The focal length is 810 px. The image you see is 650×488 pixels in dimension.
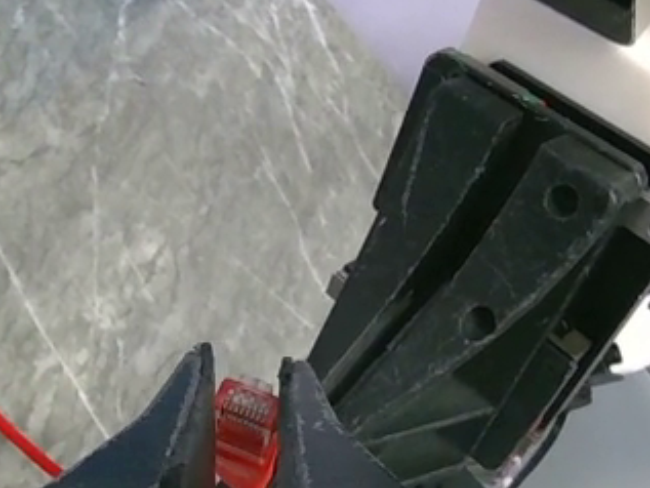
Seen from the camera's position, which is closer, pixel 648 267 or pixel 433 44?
pixel 648 267

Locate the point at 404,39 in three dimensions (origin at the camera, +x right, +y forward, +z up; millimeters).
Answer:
(75, 779, 194)

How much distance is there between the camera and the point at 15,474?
370 mm

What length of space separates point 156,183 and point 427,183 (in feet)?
1.116

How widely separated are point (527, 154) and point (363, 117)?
530 mm

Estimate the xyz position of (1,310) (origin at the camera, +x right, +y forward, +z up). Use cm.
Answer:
(-16.4, 39.6, -3.4)

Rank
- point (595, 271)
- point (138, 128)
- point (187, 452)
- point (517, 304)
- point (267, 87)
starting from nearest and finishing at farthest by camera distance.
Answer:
1. point (187, 452)
2. point (517, 304)
3. point (595, 271)
4. point (138, 128)
5. point (267, 87)

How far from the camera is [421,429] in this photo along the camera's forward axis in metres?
0.206

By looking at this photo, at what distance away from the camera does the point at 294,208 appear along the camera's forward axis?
59.6 centimetres

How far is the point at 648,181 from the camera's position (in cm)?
18.7

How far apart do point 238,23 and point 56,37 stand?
17.6cm

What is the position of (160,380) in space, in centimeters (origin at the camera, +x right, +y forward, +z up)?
(-9.4, 45.2, -7.8)

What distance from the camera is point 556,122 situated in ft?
0.605

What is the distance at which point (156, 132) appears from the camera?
52.2 cm

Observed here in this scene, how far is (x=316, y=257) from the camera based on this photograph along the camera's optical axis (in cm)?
59.3

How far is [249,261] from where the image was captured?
540 millimetres

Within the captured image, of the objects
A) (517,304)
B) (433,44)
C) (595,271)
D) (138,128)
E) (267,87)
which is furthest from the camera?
(433,44)

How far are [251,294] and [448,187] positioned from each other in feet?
1.158

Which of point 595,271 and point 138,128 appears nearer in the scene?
point 595,271

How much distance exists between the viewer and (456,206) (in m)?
0.188

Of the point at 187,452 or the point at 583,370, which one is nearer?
the point at 187,452

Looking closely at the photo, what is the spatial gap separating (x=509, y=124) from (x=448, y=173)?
0.018m

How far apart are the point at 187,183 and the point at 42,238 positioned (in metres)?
0.120
